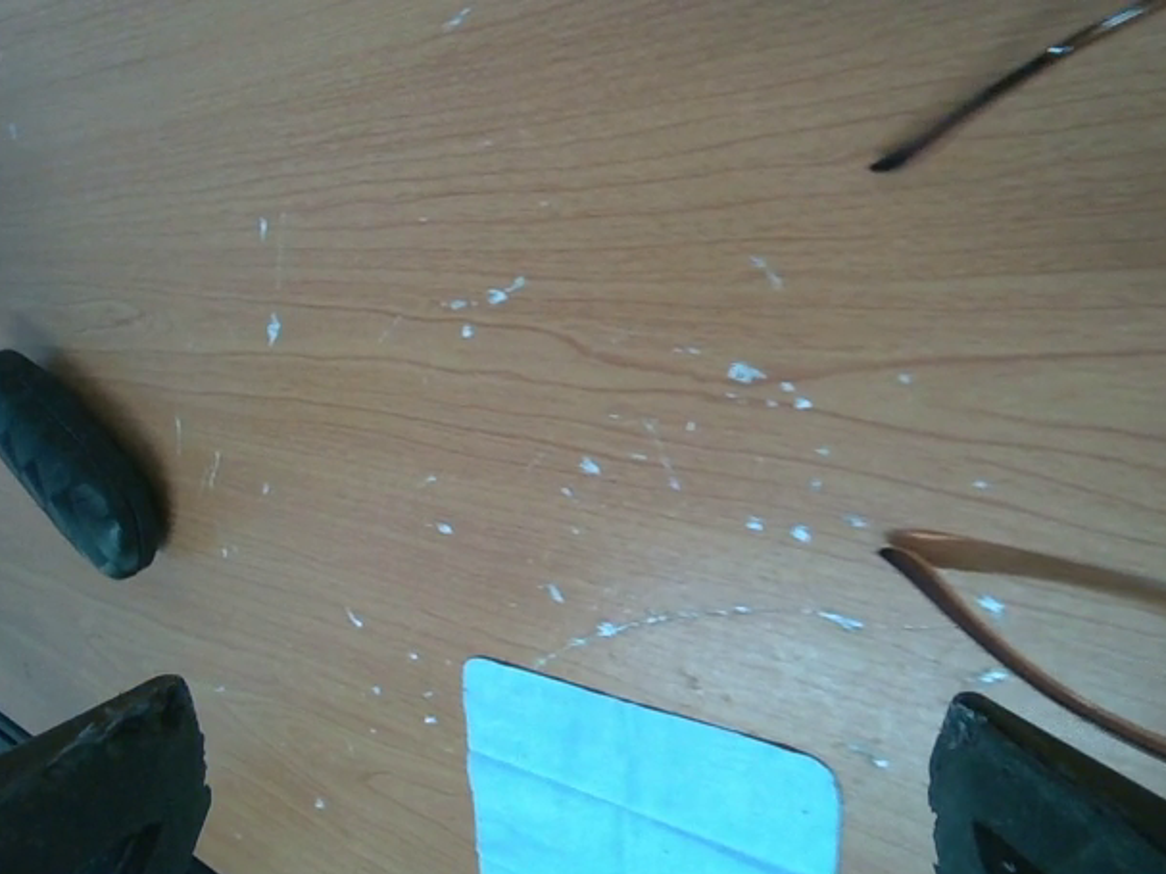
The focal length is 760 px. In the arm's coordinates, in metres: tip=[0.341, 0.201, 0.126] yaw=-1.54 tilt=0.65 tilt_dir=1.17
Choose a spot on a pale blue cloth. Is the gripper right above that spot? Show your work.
Pale blue cloth: pixel (621, 811)
Going straight down, the gripper lands at: (832, 499)
Offset right in the picture ≈ -0.062 m
Offset up in the picture ≈ -0.118 m
Picture right, in the arm's axes = (cos(yaw), sin(yaw)) = (cos(-1.54), sin(-1.54)) = (0.031, -1.000)
Picture up, in the arm's axes = (-sin(yaw), cos(yaw)) = (1.000, 0.031)
Move = offset right × picture right + offset up × picture up = -0.062 × (0.031, -1.000) + (-0.118) × (1.000, 0.031) = (-0.120, 0.058) m
Goal = tip + move = (0.341, 0.201) + (-0.120, 0.058) = (0.221, 0.259) m
Distance to move = √((-0.120)² + 0.058²) = 0.133 m
Lined up (within 0.02 m)? 0.133 ≥ 0.02, so no
